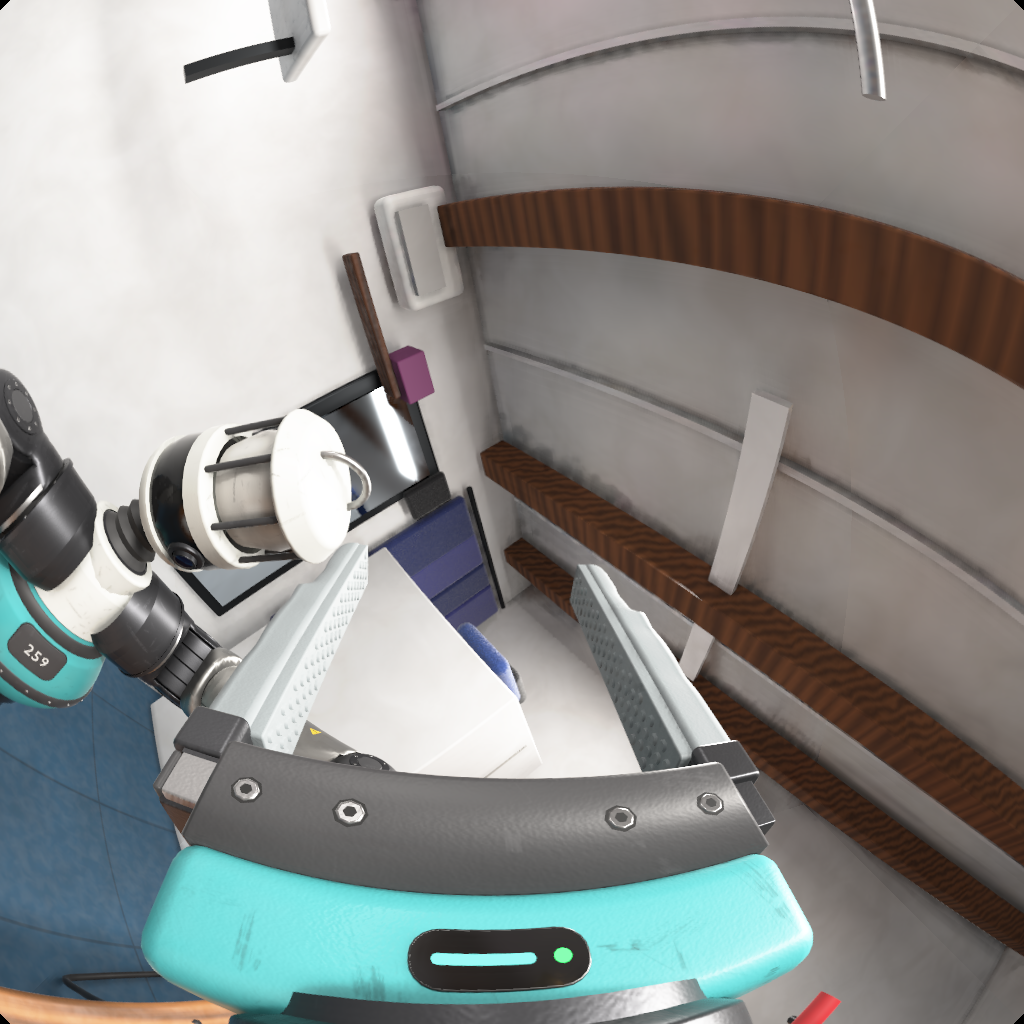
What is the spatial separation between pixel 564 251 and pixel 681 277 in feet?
1.71

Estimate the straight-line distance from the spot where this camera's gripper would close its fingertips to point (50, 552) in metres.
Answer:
0.38

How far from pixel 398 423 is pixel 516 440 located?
2.517 ft

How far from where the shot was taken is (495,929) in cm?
3.1

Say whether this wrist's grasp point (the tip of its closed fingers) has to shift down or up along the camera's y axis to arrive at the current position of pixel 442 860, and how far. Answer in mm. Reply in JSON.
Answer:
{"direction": "down", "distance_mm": 18}

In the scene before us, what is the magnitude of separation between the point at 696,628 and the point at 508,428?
1.55m

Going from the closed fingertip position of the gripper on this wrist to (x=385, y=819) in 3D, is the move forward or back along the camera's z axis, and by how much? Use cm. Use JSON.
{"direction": "back", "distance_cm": 12.1}

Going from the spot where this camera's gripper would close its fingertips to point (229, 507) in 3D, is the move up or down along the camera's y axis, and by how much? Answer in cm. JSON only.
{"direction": "up", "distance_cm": 2.8}

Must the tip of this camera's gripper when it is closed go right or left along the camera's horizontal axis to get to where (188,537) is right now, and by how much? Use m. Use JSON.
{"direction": "left", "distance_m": 0.256}

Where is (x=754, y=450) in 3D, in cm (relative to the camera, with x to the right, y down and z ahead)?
(73.7, -18.7, 116.4)

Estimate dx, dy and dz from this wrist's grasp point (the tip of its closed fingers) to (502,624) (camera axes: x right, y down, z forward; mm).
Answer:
(-62, 893, 3279)

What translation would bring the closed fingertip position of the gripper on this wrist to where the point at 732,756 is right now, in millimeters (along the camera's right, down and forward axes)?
(61, 25, -95)

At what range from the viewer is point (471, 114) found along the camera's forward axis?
1280 mm

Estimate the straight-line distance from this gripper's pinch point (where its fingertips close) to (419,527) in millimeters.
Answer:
2375

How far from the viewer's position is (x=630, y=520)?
6.447 ft

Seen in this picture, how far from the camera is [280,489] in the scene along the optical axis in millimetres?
285

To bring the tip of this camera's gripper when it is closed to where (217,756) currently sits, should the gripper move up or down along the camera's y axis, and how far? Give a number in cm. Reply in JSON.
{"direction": "down", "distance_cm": 1.7}

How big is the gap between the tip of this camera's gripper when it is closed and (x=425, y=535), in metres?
2.42

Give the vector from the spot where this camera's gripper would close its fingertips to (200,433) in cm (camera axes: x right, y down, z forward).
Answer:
(-26.8, -9.6, 15.3)

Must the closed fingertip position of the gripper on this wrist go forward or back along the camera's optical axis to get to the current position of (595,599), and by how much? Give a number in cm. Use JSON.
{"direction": "back", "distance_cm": 2.5}
